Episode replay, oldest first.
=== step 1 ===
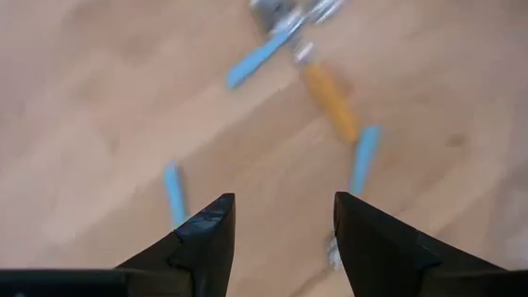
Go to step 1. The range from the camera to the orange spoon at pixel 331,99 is 32.6 centimeters.
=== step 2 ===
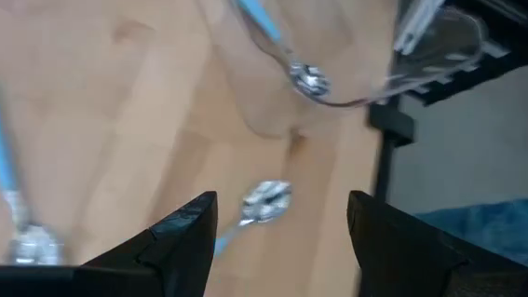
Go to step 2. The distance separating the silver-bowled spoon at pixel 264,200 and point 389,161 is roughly 14.5 centimeters.
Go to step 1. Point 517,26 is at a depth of 36.1 centimeters.
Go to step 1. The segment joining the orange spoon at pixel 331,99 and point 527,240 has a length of 29.5 centimeters.
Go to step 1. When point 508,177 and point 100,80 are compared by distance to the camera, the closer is point 100,80.
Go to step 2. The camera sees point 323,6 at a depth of 32.5 centimeters.
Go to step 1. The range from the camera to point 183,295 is 5.3 centimeters.
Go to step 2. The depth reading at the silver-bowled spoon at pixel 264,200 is 24.2 centimeters.
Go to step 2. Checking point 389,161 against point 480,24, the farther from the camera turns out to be point 480,24.
